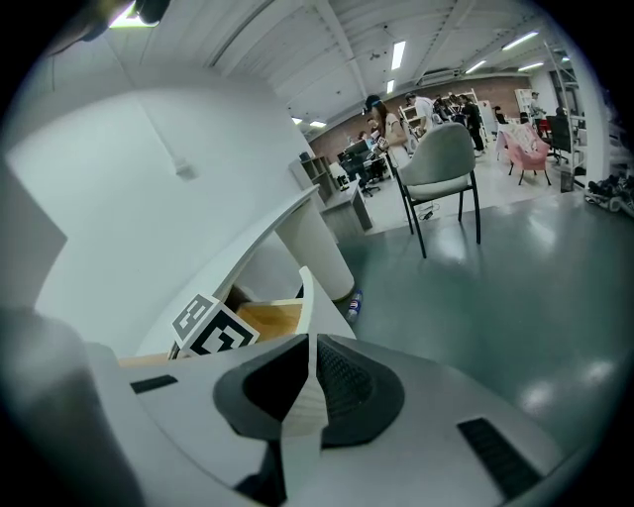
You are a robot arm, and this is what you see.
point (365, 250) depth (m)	1.418
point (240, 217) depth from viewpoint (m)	0.960
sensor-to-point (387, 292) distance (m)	0.921
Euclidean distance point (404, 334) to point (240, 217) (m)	1.232
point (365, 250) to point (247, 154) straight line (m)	1.373
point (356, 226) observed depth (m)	1.629
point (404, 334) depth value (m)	0.668
